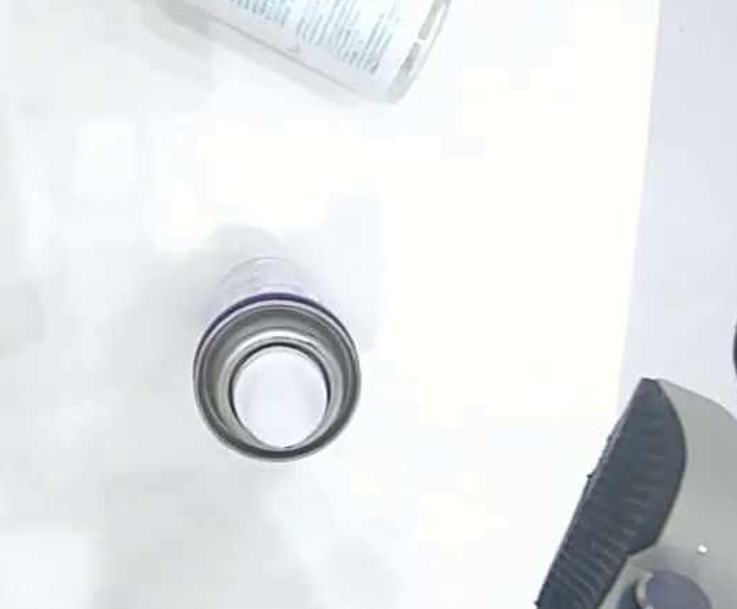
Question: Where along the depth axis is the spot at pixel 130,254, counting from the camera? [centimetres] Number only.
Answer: 25.4

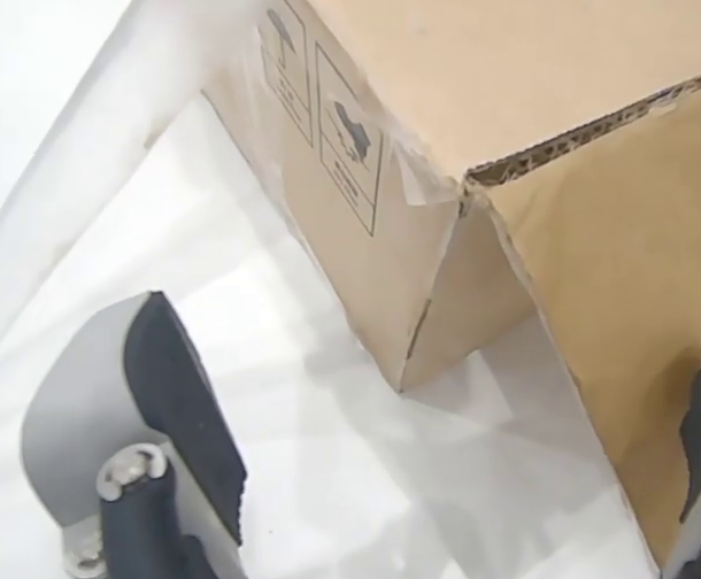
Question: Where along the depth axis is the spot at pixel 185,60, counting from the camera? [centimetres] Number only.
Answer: 15.8

